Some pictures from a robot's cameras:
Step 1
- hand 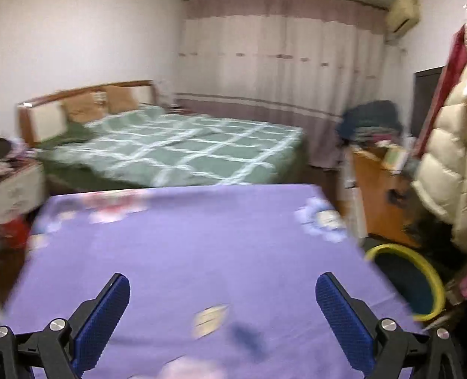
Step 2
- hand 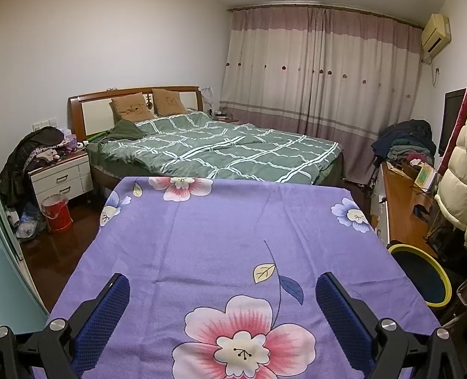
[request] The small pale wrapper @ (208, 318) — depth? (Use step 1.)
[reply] 23.6 centimeters.
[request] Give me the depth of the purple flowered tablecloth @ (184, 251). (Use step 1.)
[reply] 33.8 centimeters.
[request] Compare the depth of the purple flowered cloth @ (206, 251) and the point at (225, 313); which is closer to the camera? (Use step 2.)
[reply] The point at (225, 313).
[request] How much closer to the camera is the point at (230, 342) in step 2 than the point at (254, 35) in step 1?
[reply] 246.7 centimeters.
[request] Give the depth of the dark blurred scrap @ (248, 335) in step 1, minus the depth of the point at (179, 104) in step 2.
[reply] -249.2 centimeters.
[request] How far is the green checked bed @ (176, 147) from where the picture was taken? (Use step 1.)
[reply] 137.7 centimeters.
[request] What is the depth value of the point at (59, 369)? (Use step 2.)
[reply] 3.4 centimeters.
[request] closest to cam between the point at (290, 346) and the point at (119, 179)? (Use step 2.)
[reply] The point at (290, 346).
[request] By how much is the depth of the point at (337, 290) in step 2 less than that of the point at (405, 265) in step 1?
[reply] 35.2 centimeters.
